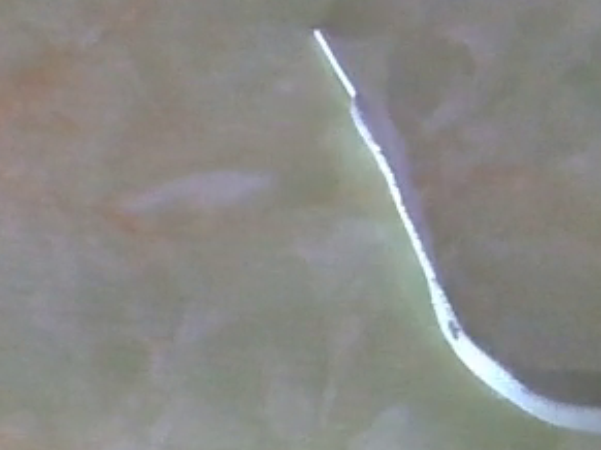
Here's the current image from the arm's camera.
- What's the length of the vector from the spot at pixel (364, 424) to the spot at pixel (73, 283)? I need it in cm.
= 6.5
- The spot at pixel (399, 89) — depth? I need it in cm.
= 17.4
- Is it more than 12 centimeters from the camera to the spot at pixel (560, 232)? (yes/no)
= yes
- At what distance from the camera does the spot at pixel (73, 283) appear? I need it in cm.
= 15.6
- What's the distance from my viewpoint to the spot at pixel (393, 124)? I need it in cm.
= 17.3
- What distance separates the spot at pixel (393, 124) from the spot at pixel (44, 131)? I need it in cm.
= 7.1
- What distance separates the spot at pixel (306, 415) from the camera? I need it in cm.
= 16.2
